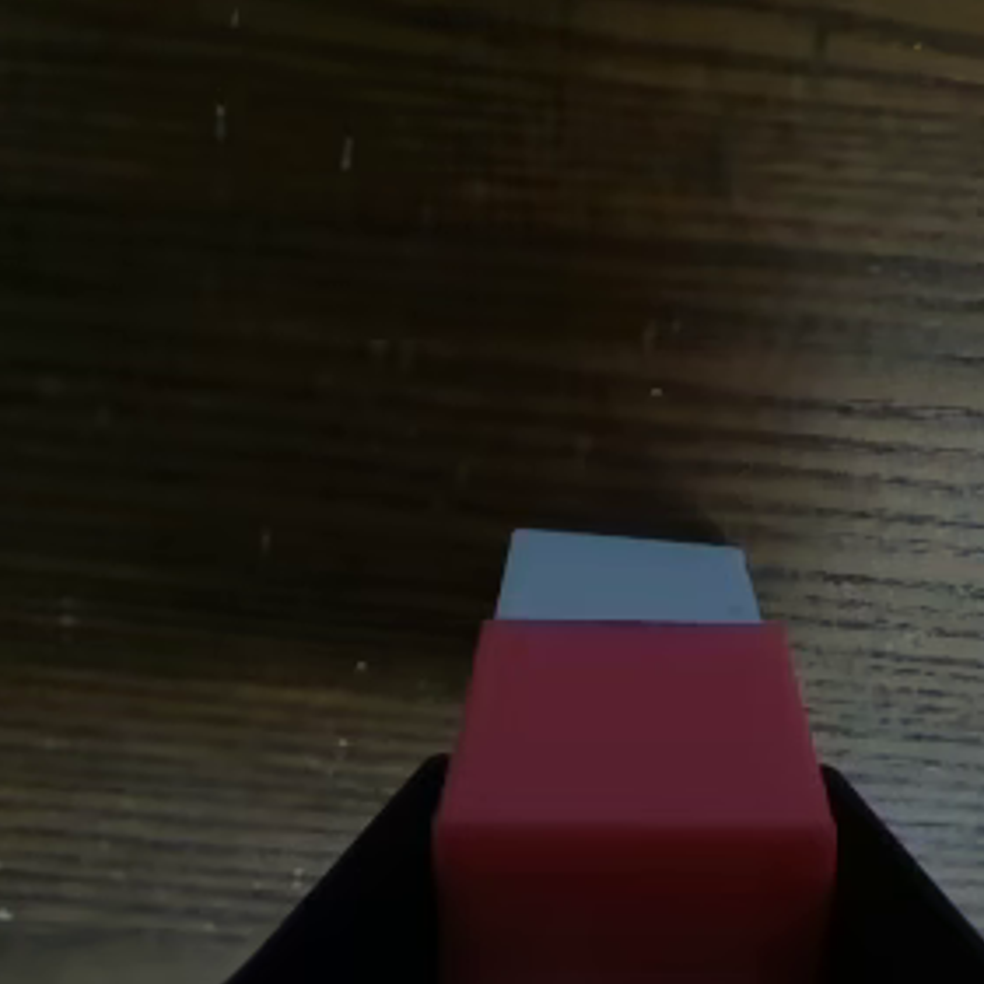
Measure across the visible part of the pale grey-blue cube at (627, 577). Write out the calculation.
Actual span: about 2.6 cm
Endpoints: (507, 573), (752, 583)
Span in the image = sqrt((752 - 507)^2 + (583 - 573)^2) = 245 px
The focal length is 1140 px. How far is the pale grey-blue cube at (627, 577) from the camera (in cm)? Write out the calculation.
Distance from the camera = focal length * actual span / span in the image = 1140 * 2.6 / 245 = 12.1 cm
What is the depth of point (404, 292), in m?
0.120
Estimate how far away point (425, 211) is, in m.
0.118
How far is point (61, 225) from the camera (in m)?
0.118
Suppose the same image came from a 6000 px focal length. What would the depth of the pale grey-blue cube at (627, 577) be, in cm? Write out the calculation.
Distance from the camera = focal length * actual span / span in the image = 6000 * 2.6 / 245 = 63.7 cm
